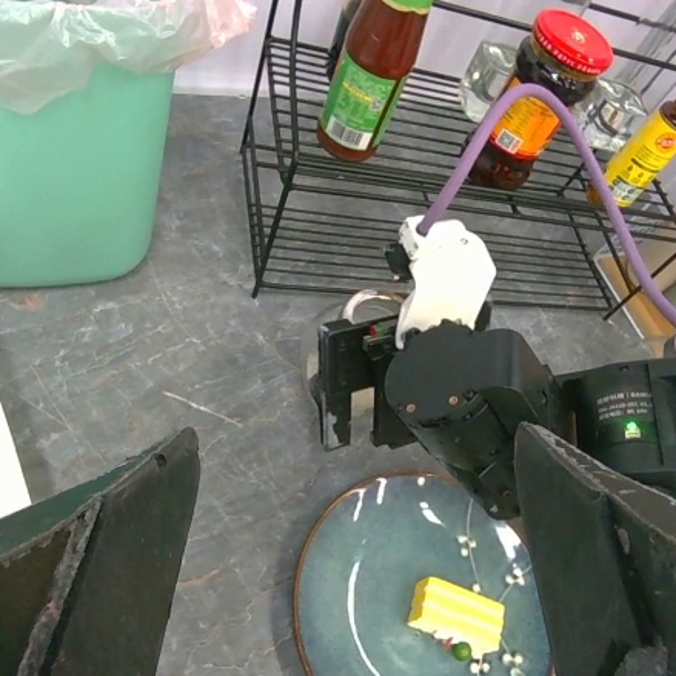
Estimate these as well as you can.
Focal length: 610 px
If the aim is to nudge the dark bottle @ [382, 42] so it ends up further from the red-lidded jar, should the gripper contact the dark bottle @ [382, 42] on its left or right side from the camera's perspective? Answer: right
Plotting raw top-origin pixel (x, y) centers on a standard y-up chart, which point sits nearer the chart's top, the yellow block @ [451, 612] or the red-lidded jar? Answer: the yellow block
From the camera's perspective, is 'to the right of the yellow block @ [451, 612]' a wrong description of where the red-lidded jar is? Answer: no
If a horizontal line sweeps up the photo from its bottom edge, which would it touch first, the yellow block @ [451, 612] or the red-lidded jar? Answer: the yellow block
